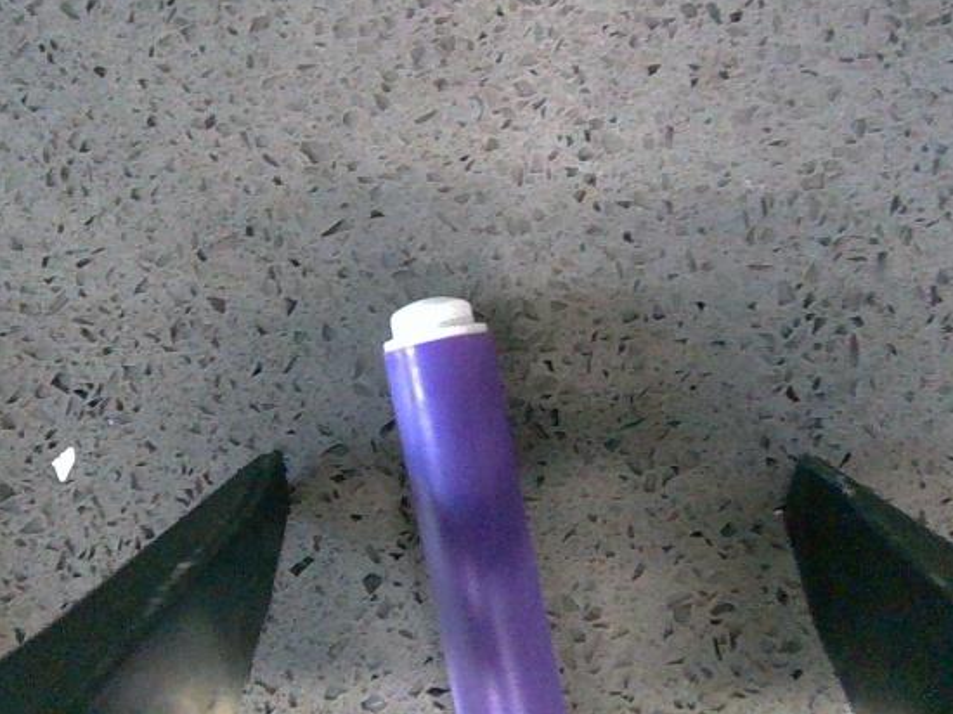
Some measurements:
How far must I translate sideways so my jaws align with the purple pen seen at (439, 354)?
0.5 inches to the left.
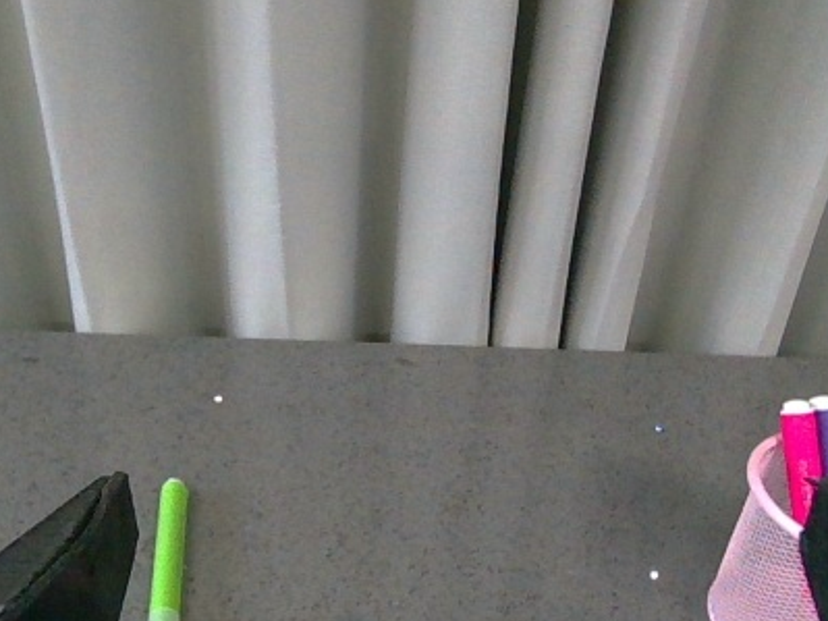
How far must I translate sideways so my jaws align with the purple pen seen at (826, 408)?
7.5 inches to the right.
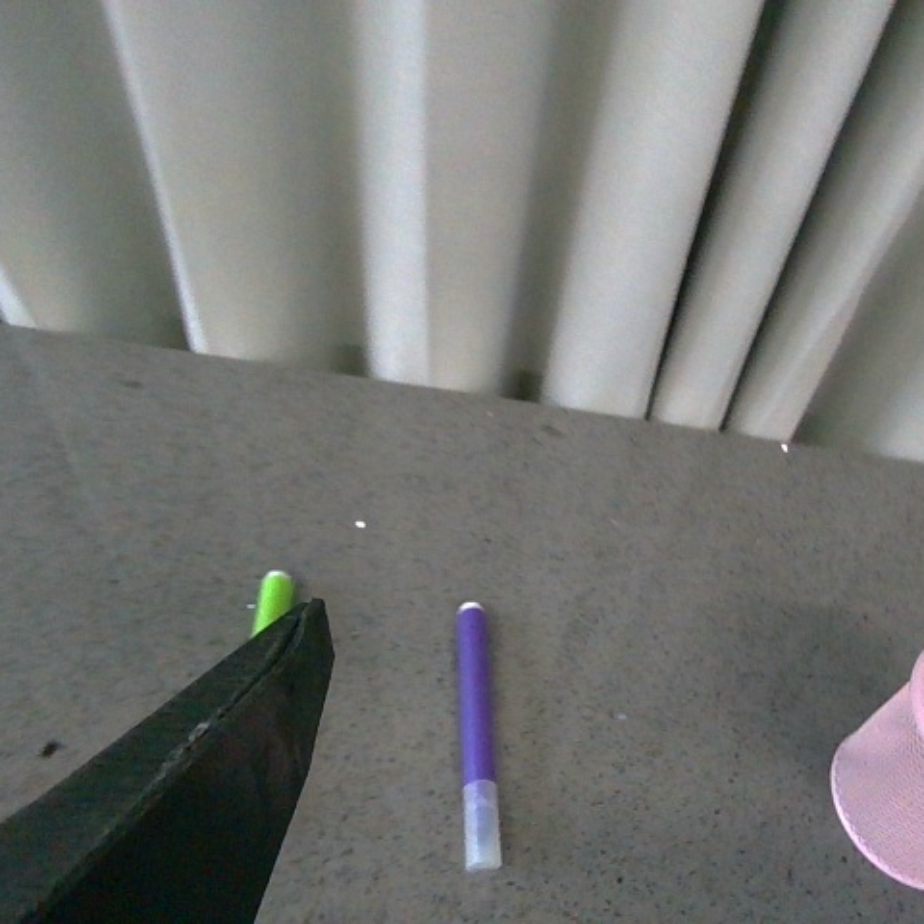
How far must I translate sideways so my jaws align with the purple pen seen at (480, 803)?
1.8 inches to the left.
